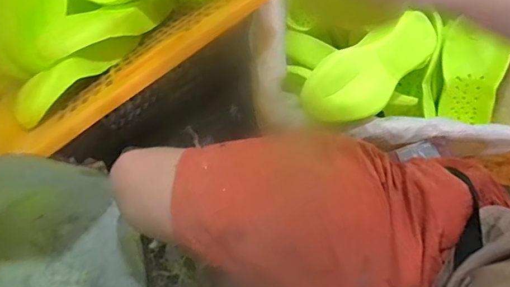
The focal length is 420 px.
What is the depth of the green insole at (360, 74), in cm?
68.0
